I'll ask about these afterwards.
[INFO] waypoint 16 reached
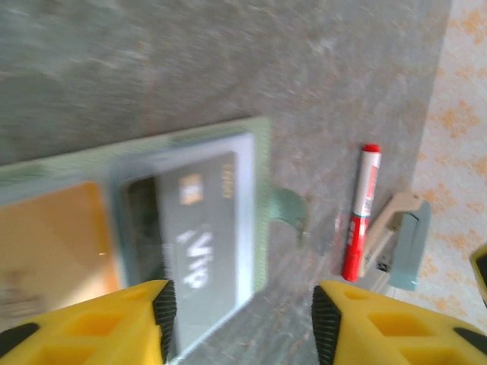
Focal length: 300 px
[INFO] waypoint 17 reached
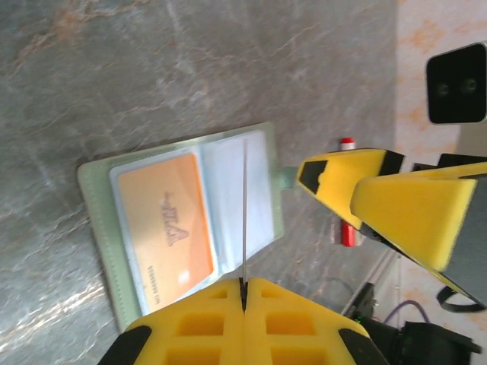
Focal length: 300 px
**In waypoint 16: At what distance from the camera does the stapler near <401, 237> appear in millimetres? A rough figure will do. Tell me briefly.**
Measured from the camera, the stapler near <401, 237> is 345mm away.

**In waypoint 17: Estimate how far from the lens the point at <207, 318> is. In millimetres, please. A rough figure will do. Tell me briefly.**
From the lens, the point at <207, 318> is about 71mm away.

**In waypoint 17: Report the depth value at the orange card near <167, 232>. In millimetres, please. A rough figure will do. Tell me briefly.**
The orange card near <167, 232> sits 177mm from the camera.

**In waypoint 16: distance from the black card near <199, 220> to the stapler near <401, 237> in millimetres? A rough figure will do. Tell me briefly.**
The distance of the black card near <199, 220> from the stapler near <401, 237> is about 305mm.

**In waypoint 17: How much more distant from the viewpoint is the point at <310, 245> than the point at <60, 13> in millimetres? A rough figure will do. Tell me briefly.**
The point at <310, 245> sits deeper in the scene than the point at <60, 13>, by 203mm.

